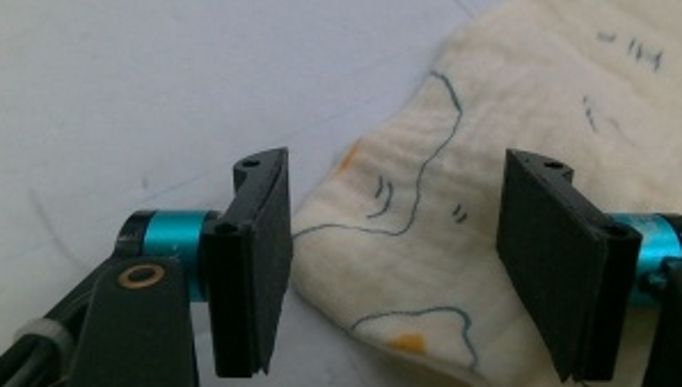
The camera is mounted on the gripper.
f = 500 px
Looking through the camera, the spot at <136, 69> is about 13.7 cm away.
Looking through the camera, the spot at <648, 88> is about 17.3 cm away.
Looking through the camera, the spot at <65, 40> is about 13.8 cm away.
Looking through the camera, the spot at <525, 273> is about 9.3 cm away.
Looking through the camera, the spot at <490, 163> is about 12.1 cm away.
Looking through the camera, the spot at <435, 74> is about 15.3 cm away.
